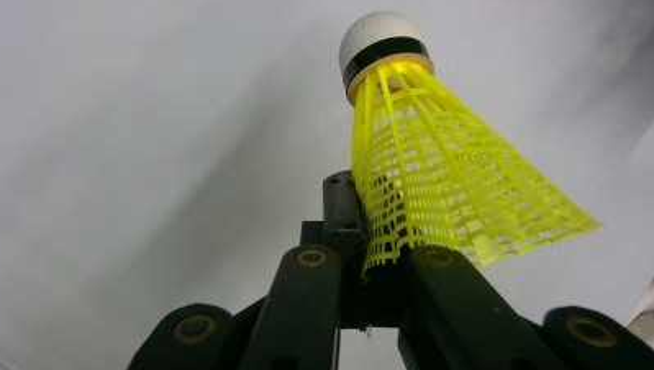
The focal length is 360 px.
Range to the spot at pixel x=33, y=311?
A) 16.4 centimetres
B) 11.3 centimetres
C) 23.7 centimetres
A
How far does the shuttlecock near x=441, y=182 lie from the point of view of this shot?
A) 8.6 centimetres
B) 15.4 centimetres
A
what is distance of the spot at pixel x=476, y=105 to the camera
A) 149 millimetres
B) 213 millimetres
B
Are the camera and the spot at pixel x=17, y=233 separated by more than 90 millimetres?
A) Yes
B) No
A
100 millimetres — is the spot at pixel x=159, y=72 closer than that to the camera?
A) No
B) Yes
A
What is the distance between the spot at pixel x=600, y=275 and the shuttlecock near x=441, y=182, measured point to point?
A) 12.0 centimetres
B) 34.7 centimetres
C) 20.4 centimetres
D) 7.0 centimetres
C
